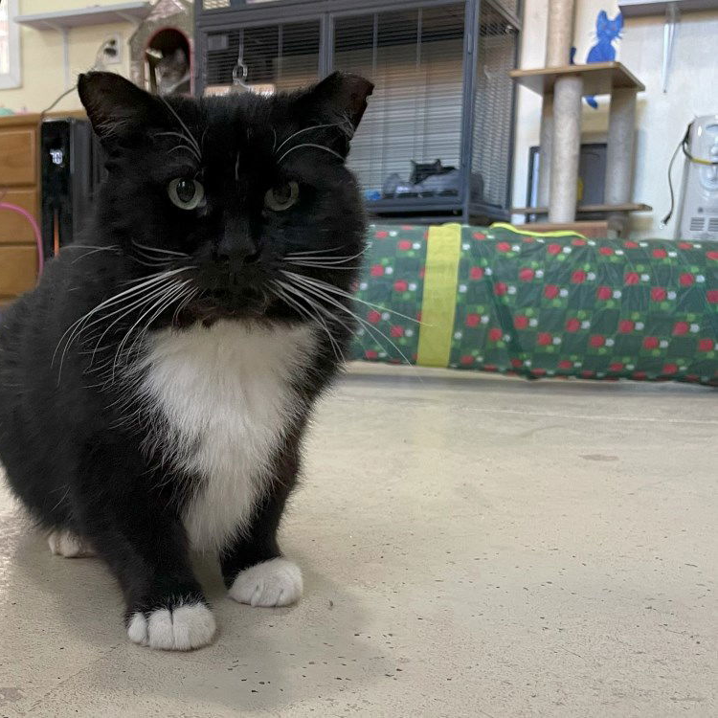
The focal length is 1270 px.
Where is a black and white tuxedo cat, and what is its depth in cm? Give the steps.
Position in the image: (187, 341)
Endpoints: (129, 633), (249, 97)
Size in pixels = √((249 - 129)² + (633 - 97)²) = 549 px
True size ≈ 33.0 cm
Depth = focal length · true size / size in pixels = 1270 · 33.0 / 549 = 76.3 cm
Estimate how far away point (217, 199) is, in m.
0.74
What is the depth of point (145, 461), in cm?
76.0
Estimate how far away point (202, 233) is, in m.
0.74
